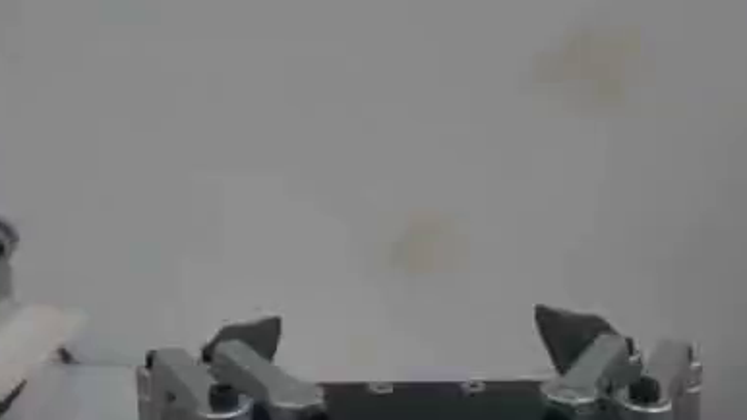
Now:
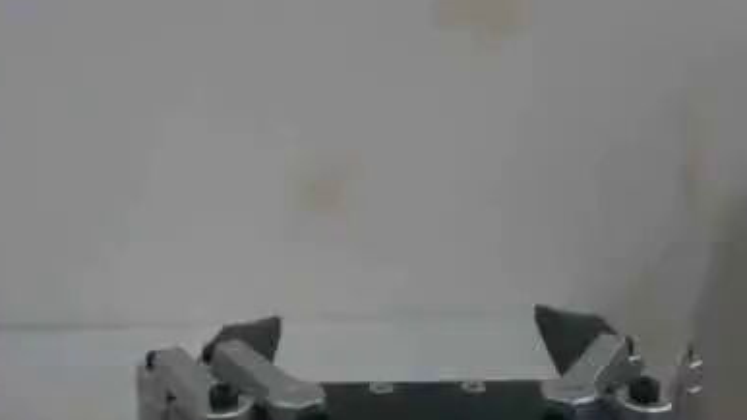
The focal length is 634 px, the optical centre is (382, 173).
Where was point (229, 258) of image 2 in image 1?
[315, 312]
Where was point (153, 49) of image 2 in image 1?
[255, 104]
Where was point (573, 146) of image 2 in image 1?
[680, 220]
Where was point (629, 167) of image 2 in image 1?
[742, 246]
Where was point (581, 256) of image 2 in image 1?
[683, 337]
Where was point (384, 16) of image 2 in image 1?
[485, 79]
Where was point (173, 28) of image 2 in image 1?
[275, 84]
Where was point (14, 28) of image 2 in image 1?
[127, 79]
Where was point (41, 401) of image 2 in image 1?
out of view
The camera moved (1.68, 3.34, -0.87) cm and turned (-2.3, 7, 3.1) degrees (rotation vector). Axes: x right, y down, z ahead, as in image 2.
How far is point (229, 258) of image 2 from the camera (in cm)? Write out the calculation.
In image 1: (315, 312)
Lens distortion: small
Corrected for the turn = (315, 312) rotated by (2.3, -7, -3.1) degrees = (243, 294)
Parallax in y = 294 − 258 = 36 px
Pixels from centre = 294 − 173 = 121 px
Depth = (focal length × move down − pixels from centre × move ahead) / parallax = (634 × 3.34 − 121 × (-0.87)) / 36 = (2117.56 − (-105.27)) / 36 = 2222.83 / 36 = 61.7 cm
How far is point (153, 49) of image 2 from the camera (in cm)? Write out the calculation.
In image 1: (255, 104)
Lens distortion: small
Corrected for the turn = (255, 104) rotated by (2.3, -7, -3.1) degrees = (167, 85)
Parallax in y = 85 − 49 = 36 px
Pixels from centre = 85 − 173 = -88 px
Depth = (focal length × move down − pixels from centre × move ahead) / parallax = (634 × 3.34 − (-88) × (-0.87)) / 36 = (2117.56 − 76.56) / 36 = 2041 / 36 = 56.7 cm
